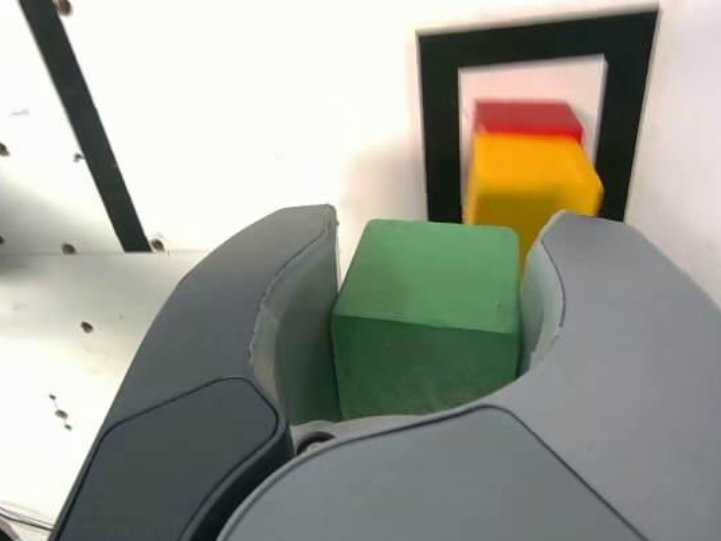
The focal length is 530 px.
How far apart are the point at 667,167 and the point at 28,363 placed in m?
0.448

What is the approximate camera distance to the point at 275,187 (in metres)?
0.281

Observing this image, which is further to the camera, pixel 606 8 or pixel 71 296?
pixel 71 296

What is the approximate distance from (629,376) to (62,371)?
43.1 cm

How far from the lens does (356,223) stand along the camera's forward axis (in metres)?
0.287

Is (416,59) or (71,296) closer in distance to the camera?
(416,59)

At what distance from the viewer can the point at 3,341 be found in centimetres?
38.9

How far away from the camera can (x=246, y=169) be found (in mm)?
278

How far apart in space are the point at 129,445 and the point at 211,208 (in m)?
0.242

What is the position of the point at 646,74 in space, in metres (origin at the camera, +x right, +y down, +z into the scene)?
(0.122, -0.084, 0.226)

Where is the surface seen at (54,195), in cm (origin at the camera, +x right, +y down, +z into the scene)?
(-18.5, -4.5, 30.5)

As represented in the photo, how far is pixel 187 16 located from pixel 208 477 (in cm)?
23.5

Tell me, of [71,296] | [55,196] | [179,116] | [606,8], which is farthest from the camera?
[71,296]

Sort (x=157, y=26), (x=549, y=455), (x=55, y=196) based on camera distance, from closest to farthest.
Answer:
(x=549, y=455), (x=157, y=26), (x=55, y=196)

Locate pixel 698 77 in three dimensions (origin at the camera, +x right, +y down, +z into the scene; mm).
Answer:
(143, -82, 224)

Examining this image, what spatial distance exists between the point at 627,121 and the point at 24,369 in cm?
44.7

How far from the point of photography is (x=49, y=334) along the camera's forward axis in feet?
1.236

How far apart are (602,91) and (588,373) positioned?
205mm

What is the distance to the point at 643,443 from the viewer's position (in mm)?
59

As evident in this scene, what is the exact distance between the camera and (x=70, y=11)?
243 mm

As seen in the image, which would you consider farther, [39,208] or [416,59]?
[39,208]

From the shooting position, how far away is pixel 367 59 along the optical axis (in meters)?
0.238

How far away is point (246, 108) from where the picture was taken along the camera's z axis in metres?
0.258
